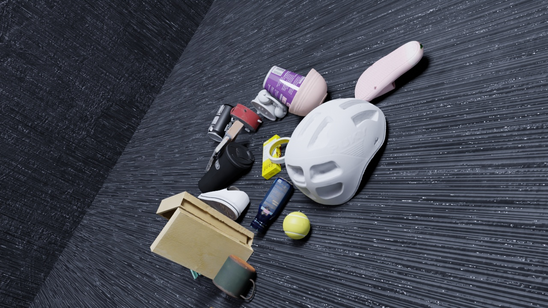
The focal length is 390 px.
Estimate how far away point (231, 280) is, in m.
0.955
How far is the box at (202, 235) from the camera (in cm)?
105.2
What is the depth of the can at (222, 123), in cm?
162.5
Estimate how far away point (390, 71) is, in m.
0.981
